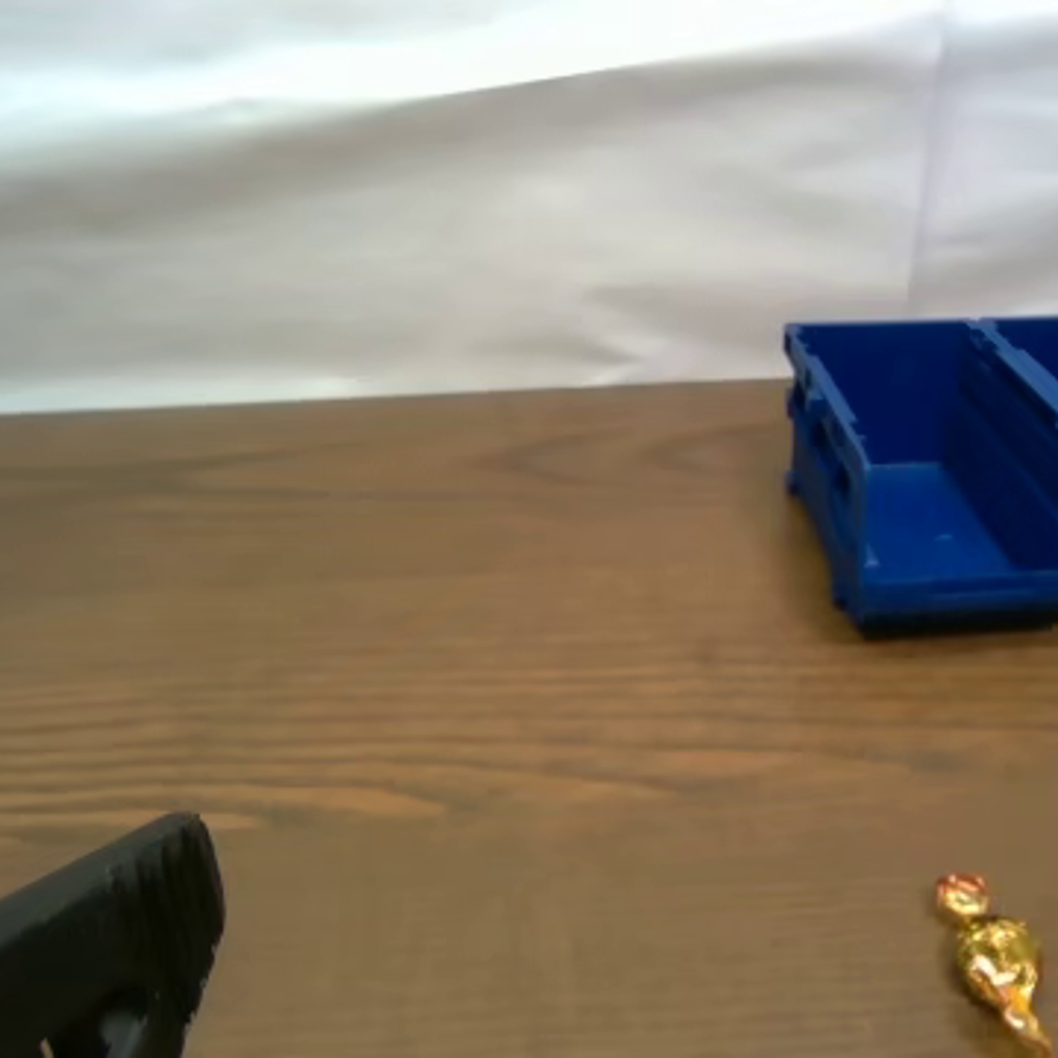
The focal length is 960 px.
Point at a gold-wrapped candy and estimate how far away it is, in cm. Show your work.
Location: (994, 953)
Opposite edges: (963, 976), (1038, 951)
Size in the image = sqrt((1038 - 963)^2 + (976 - 951)^2) = 79 px
Actual size: about 2.2 cm
Distance = focal length * actual size / size in the image = 960 * 2.2 / 79 = 26.7 cm
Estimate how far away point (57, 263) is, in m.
0.564
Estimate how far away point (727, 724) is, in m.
0.354
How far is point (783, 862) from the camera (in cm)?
30.1
